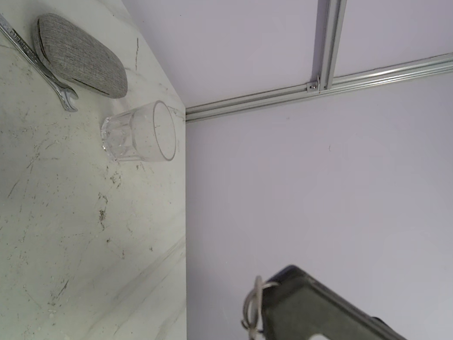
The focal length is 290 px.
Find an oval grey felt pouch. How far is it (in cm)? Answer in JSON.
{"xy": [73, 54], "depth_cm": 33.6}
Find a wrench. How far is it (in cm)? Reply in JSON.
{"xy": [65, 91], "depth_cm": 36.2}
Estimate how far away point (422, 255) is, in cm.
65.5
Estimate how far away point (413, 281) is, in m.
0.649
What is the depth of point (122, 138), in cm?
41.9
